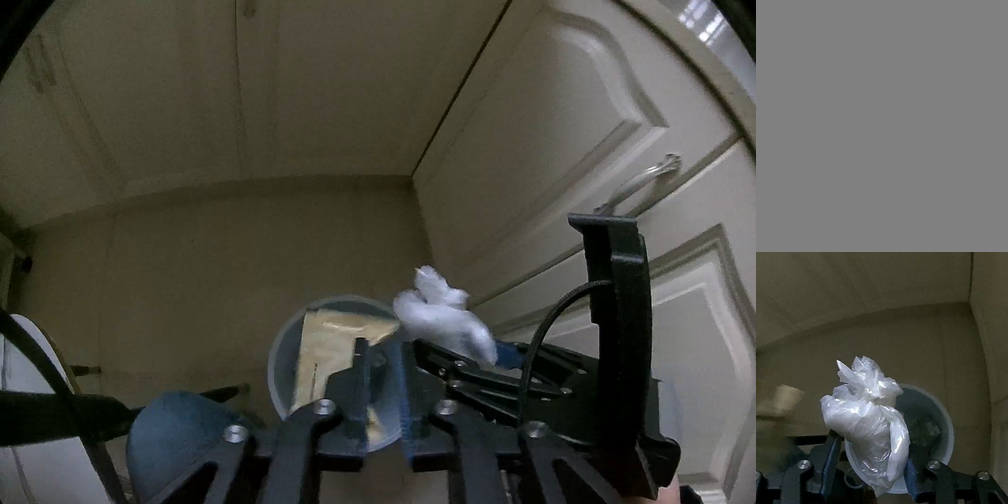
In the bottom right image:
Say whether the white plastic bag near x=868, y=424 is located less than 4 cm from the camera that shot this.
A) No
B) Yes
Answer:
A) No
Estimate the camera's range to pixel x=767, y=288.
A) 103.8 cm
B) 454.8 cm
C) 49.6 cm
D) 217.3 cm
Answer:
C) 49.6 cm
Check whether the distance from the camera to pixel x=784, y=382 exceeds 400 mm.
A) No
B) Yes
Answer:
B) Yes
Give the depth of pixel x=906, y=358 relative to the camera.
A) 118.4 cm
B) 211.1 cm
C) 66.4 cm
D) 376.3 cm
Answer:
C) 66.4 cm
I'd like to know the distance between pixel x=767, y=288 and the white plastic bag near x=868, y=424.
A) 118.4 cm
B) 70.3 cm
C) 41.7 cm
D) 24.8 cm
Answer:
B) 70.3 cm
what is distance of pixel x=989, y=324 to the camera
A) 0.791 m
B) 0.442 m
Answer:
B) 0.442 m
